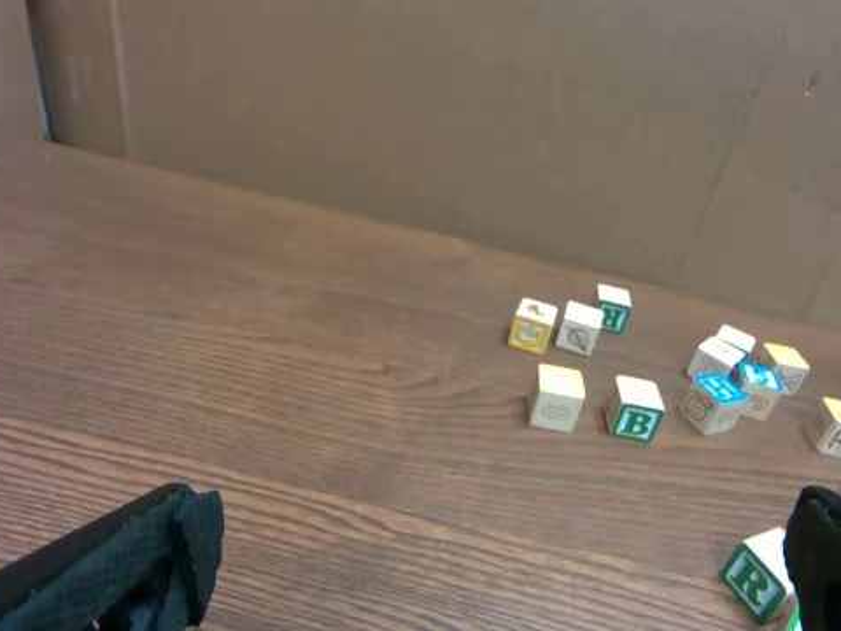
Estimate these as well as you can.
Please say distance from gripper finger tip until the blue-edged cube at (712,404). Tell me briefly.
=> About 354 millimetres.
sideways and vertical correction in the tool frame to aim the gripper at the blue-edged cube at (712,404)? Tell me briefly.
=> Shift 164 millimetres to the right and 162 millimetres down.
